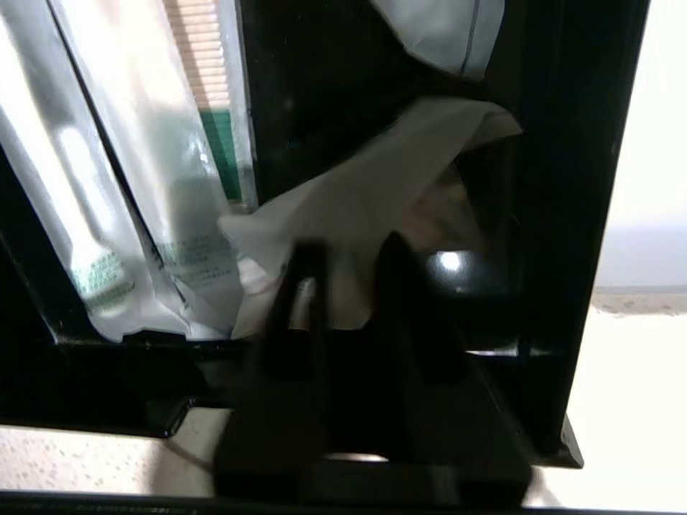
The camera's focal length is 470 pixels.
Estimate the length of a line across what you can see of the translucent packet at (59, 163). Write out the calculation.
Physical span ≈ 2.7 cm
Edge pixels: (21, 184), (100, 142)
Span in pixels = √((100 - 21)² + (184 - 142)²) = 89 px
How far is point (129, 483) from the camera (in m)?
0.256
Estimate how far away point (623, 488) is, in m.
0.197
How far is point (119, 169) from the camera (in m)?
0.144
